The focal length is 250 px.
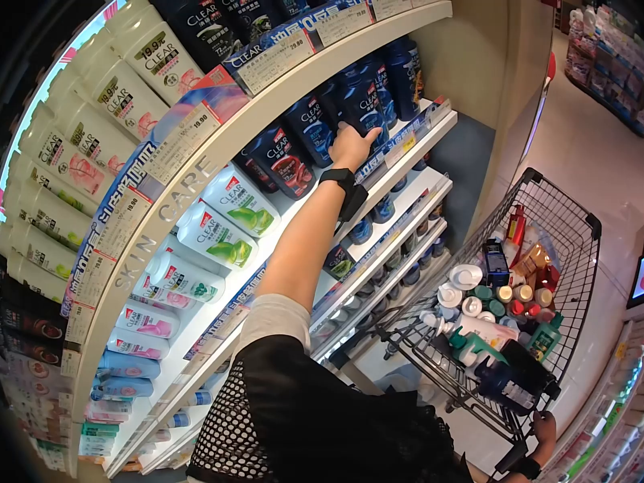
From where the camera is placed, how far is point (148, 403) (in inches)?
19.95

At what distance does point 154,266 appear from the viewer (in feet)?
1.32

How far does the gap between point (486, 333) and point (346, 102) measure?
653 millimetres

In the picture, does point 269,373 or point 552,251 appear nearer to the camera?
point 269,373

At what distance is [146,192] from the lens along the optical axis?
8.78 inches

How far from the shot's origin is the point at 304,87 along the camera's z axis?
24.4 cm

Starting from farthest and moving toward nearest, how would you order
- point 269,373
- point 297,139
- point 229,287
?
point 229,287 > point 297,139 > point 269,373

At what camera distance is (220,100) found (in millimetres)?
218

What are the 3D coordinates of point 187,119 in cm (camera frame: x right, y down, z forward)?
(-14.0, -12.4, 20.4)

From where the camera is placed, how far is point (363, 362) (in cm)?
135.5

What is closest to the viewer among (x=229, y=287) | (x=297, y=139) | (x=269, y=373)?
(x=269, y=373)

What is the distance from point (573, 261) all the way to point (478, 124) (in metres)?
0.65

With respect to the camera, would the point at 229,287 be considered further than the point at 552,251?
No

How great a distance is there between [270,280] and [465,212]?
0.89 m

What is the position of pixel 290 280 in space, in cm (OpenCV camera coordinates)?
(-3.7, 4.4, 28.3)

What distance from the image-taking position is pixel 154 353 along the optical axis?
1.635ft

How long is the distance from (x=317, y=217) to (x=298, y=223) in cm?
2.7

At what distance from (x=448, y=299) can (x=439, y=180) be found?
1.287ft

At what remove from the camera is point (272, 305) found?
25.7cm

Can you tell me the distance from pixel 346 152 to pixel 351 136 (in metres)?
0.04

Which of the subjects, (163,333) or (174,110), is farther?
(163,333)

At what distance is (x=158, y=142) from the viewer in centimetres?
20.2

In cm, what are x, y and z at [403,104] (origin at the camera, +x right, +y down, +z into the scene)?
(18.7, -32.9, 50.3)
